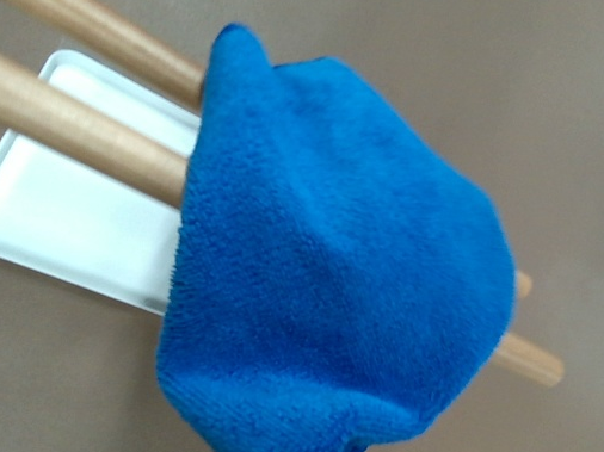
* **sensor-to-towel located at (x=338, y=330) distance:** 129 mm
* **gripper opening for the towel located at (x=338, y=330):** 99 mm
